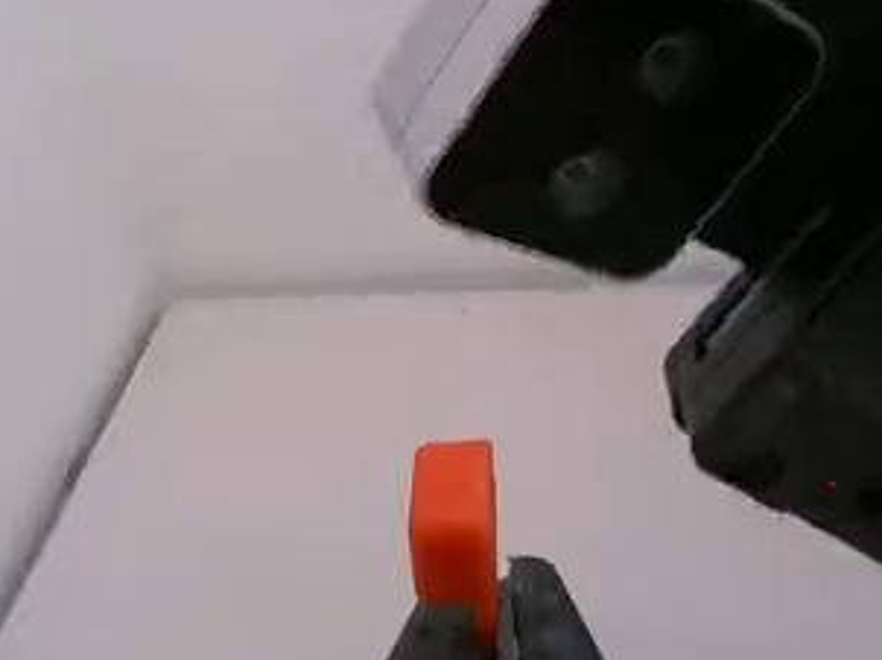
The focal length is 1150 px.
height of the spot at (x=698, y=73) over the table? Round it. It's 0.44 m up.
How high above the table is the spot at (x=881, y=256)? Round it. It's 0.42 m up.
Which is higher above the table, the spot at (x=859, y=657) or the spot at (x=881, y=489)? The spot at (x=881, y=489) is higher.
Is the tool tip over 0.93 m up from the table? no
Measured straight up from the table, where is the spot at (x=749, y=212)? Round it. Its height is 0.41 m.
